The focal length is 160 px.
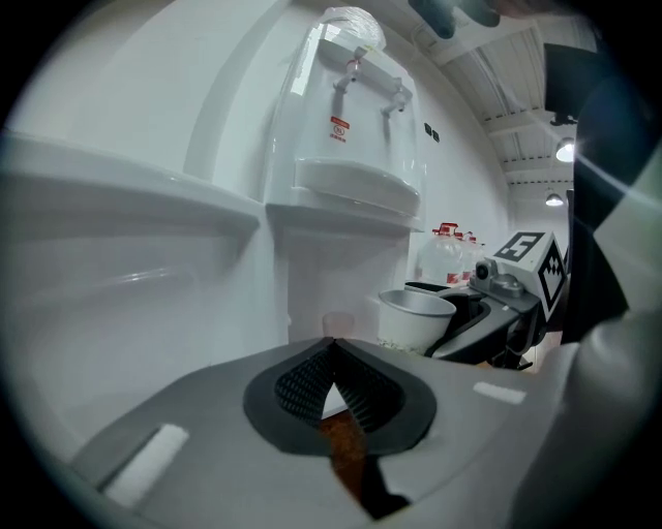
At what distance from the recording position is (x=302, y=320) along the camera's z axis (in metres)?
0.412

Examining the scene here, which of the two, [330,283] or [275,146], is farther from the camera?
[330,283]

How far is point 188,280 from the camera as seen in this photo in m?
0.108

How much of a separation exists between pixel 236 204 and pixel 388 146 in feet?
0.987

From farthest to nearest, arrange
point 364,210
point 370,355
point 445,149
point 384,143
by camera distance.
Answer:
point 445,149 → point 384,143 → point 364,210 → point 370,355

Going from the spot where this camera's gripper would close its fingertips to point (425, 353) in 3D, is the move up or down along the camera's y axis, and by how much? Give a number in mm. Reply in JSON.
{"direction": "down", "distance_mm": 20}

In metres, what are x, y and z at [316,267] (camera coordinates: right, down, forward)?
(-0.046, 0.007, 0.416)

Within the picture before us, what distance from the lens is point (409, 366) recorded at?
6.2cm

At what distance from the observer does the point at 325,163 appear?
6.26 inches

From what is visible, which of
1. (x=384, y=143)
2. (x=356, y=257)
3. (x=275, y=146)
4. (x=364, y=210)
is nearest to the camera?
(x=275, y=146)

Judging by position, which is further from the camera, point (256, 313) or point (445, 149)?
point (445, 149)

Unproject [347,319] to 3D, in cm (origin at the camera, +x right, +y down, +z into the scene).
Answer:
(3.6, 14.3, 38.8)

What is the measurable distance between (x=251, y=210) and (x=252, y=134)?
61.4cm

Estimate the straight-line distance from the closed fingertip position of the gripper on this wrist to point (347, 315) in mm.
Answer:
306

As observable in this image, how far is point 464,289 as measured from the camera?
0.528ft

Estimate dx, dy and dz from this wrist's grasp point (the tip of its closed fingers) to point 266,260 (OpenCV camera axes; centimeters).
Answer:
(-8.7, -5.8, 6.6)

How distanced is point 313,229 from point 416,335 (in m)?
0.186

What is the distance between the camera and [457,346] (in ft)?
0.313

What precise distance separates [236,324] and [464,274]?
1211 mm

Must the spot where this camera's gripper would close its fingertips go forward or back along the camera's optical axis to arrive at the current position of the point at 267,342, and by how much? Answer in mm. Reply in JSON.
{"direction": "forward", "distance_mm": 74}

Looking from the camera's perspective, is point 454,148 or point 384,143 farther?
point 454,148

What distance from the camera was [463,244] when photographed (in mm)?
840

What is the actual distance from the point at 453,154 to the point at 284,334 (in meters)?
1.960

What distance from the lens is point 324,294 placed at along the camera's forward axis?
0.434 meters

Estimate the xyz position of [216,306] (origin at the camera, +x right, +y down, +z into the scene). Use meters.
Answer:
(-0.124, 0.044, 0.140)

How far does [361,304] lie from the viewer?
0.407 meters

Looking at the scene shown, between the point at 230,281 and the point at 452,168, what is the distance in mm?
1818
